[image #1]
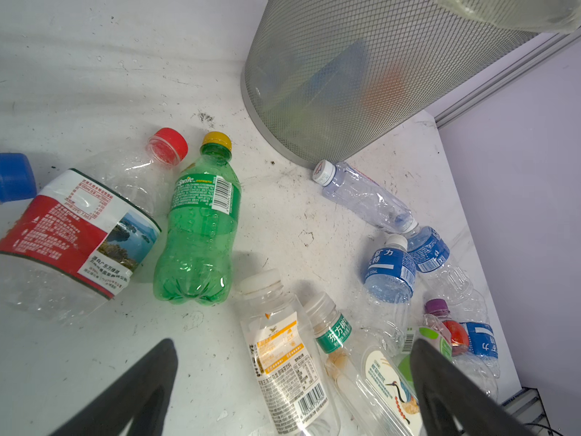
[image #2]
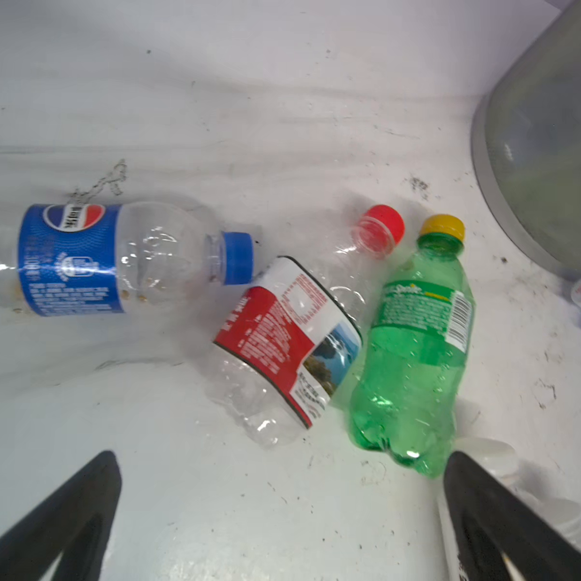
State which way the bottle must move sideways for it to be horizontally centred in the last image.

left

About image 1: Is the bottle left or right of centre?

left

